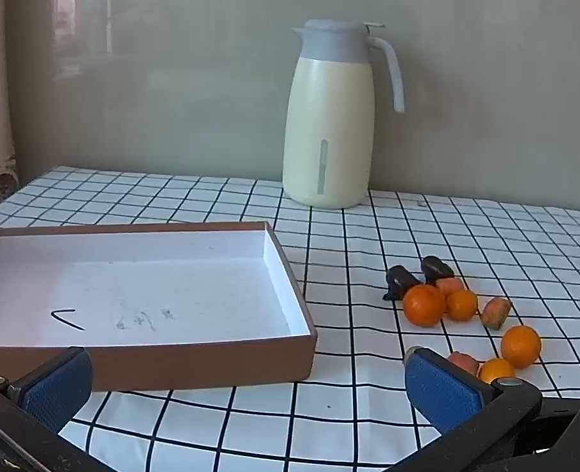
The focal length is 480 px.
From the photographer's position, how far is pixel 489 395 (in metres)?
0.097

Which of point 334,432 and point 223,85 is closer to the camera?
point 334,432

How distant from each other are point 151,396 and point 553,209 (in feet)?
2.466

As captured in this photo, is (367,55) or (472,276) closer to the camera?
(472,276)

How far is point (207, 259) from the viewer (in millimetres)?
532

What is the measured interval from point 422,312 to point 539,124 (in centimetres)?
51.2

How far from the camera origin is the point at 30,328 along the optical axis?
1.272 ft

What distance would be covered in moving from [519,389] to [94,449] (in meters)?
0.294

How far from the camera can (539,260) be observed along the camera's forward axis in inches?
23.45

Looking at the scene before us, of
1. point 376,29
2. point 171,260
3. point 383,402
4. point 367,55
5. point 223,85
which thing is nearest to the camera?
point 383,402

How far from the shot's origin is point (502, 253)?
0.607 metres

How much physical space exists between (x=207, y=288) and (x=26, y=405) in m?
0.393

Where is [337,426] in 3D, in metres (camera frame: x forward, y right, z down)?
(0.330, 0.037, 0.139)

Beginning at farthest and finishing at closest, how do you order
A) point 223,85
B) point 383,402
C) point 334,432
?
1. point 223,85
2. point 383,402
3. point 334,432

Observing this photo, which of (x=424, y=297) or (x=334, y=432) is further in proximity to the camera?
(x=424, y=297)

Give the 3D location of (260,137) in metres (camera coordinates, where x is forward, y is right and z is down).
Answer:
(0.787, -0.049, -0.164)

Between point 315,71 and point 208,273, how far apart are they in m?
0.320

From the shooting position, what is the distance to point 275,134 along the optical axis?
2.574 ft

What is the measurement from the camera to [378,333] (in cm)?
44.1

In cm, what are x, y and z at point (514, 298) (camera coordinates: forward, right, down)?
(50.5, 25.9, 7.1)

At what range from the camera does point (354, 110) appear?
0.651 m

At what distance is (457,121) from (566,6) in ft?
0.987

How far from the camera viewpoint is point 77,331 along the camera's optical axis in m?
0.394
